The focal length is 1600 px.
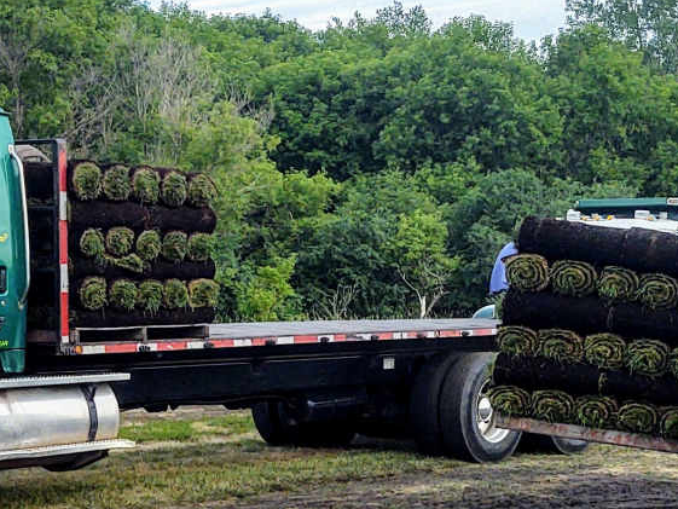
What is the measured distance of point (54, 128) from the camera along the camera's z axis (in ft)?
113

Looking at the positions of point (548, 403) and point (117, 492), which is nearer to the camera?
point (548, 403)

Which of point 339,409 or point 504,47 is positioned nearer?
point 339,409

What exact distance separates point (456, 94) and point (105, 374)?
1494 inches

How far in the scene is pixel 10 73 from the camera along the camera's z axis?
34728 mm

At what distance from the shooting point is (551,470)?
11.9 metres

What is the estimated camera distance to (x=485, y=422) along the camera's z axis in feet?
41.1

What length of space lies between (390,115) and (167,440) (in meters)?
34.0

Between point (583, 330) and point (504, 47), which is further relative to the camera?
point (504, 47)

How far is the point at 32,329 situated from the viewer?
379 inches

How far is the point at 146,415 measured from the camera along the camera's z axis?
1632cm

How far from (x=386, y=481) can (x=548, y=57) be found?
4577 cm

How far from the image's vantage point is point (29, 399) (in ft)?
30.4

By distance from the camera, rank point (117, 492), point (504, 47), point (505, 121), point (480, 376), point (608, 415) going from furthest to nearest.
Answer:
point (504, 47) → point (505, 121) → point (480, 376) → point (117, 492) → point (608, 415)

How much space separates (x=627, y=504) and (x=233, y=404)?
305 cm

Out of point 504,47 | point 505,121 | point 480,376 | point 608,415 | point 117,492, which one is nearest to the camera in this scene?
point 608,415

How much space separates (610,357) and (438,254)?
27714 mm

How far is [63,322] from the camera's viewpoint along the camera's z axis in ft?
31.2

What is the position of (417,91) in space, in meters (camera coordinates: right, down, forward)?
(2.33, -4.79, 47.08)

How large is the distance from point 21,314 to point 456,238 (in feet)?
99.9

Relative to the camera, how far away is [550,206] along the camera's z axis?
129 feet

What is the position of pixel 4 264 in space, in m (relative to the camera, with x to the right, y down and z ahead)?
(-1.92, 0.06, 9.35)

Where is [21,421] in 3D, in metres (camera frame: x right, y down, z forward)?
(-1.78, 0.94, 9.14)
